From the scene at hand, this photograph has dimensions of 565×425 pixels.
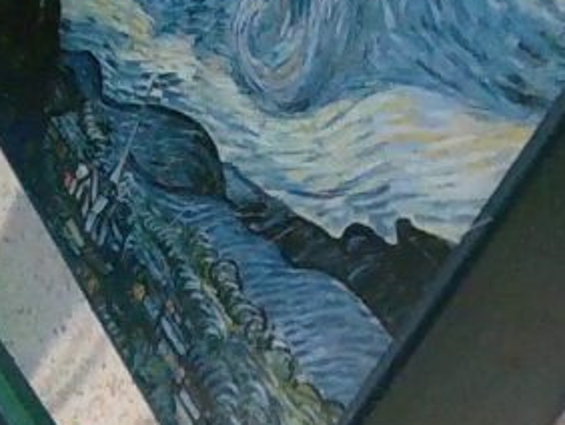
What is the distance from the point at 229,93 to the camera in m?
0.131

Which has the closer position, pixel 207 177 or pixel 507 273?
pixel 507 273

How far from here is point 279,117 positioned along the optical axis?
4.80 inches

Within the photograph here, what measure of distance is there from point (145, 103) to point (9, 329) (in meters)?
0.248

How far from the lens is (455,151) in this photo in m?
0.097

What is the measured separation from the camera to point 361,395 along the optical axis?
10.5 cm

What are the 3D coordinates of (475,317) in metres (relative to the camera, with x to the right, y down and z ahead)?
(0.027, 0.014, 0.106)

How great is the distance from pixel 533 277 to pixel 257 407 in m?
0.047

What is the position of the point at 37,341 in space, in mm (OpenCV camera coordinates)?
(-104, 56, 345)

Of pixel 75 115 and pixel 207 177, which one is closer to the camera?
pixel 207 177

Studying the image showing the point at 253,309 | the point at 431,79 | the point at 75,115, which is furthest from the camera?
the point at 75,115

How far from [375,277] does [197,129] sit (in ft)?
0.155

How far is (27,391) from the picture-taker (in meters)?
0.350

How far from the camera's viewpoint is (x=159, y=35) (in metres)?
0.148

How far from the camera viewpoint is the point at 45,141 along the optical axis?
7.06 inches

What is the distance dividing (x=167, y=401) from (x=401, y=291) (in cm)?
5.7

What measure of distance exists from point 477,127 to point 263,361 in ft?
0.163

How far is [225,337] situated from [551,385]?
0.063 metres

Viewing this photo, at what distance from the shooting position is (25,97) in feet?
0.617

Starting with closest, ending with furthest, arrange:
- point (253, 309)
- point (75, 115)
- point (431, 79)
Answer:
point (431, 79)
point (253, 309)
point (75, 115)

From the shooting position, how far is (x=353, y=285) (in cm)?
10.8

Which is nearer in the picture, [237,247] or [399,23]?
[399,23]

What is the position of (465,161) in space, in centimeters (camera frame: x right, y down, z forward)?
(2.3, -0.6, 9.6)
